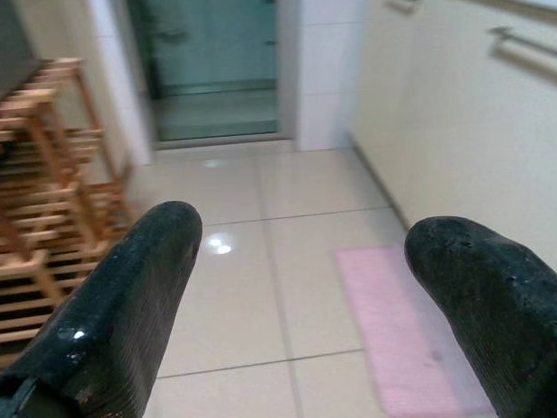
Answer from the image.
So how far away from us is the spot at pixel 97,236 in this picture? Give it in inches. Number only.

33.6

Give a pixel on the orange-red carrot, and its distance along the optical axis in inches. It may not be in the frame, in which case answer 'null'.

null

